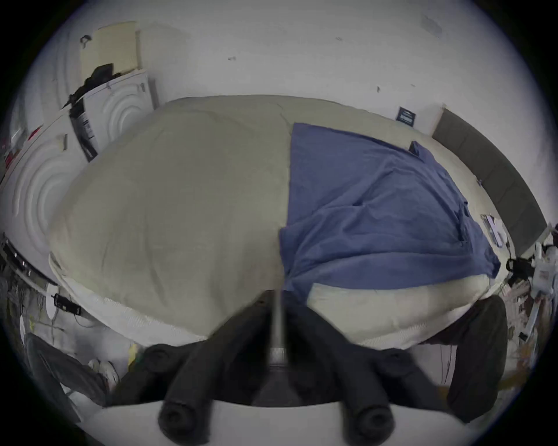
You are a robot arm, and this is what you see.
point 385,198 camera depth:
27.5 cm.
dist point 223,256 to point 278,87:
110.5 cm.
measured distance point 242,184 to point 196,229:
10.9 cm.
spatial distance point 180,137 to point 385,198:
54.5 cm.
point 278,87 vs point 196,229 closest:
Point 196,229.
nearest to cam (point 223,256|point 180,137):
Point 223,256.
deeper of point 350,85 and point 242,184:
Point 350,85.
